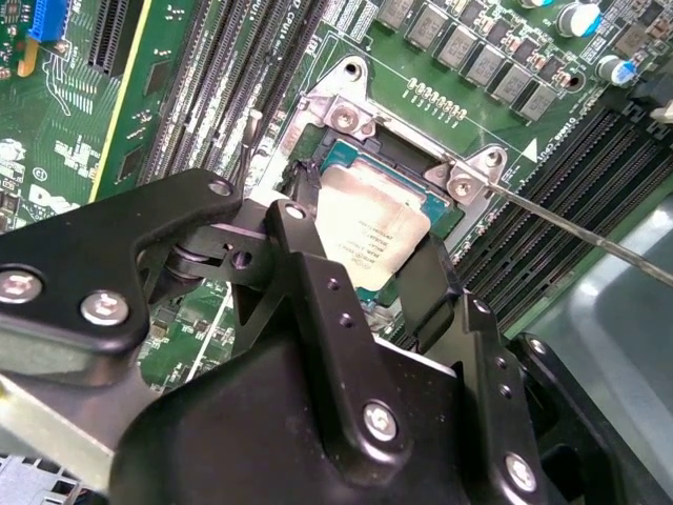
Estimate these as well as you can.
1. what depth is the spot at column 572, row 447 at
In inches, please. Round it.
~4in
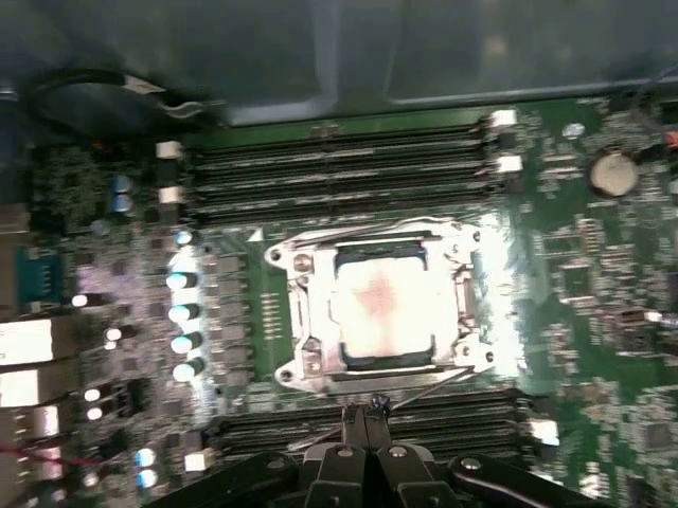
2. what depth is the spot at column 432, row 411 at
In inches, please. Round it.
~8in
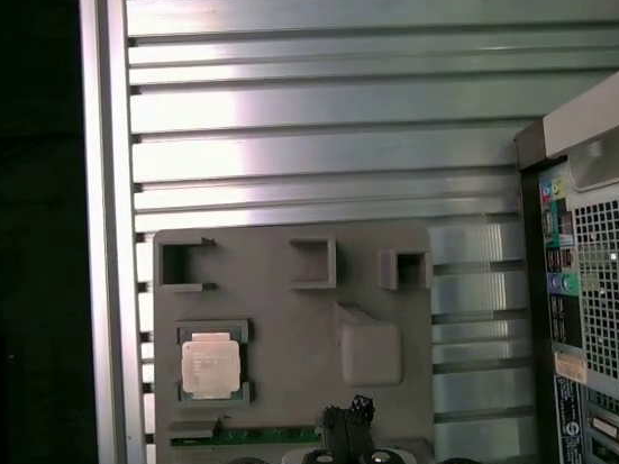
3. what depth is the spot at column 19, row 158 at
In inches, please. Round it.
~47in
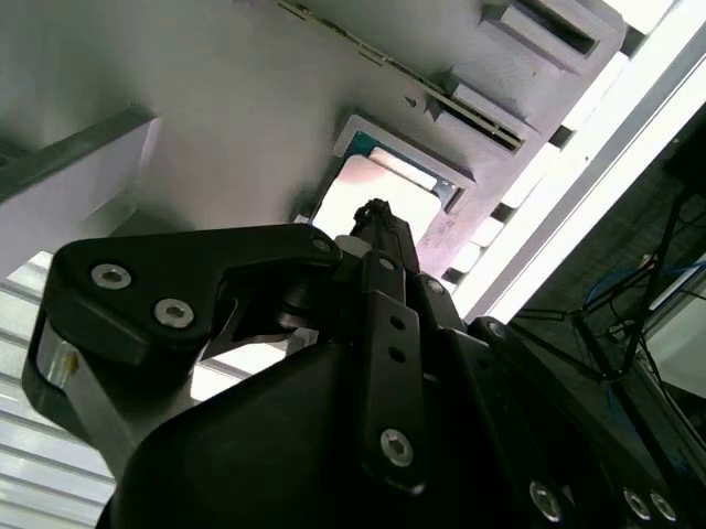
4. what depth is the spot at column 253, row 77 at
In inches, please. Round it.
~7in
